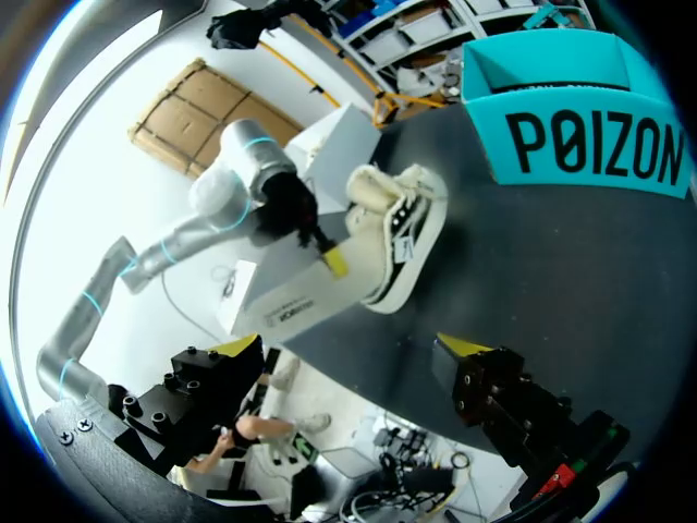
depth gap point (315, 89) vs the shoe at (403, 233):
37.6 in
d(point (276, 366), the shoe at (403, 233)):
71.1 in
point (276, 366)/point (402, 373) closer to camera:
Point (402, 373)
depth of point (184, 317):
49.9 in
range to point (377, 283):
12.3 in
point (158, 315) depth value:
44.5 in
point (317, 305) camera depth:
11.6 in
